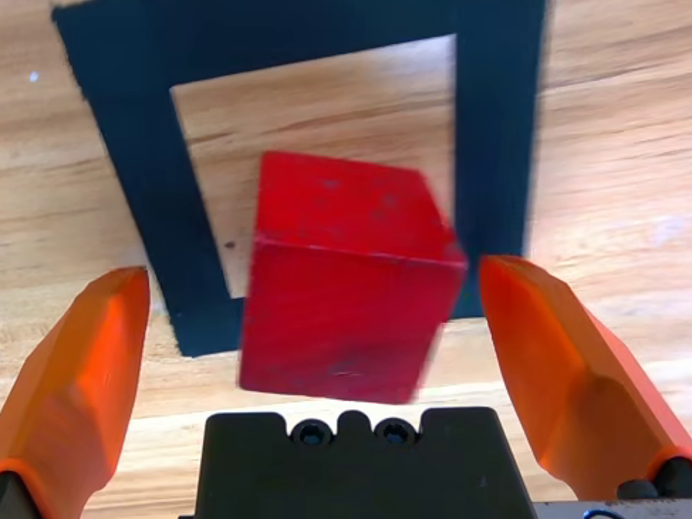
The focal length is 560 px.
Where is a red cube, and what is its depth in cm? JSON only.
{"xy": [347, 279], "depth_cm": 10.6}
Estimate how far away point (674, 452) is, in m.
0.080
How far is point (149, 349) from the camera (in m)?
0.173
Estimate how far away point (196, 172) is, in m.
0.138
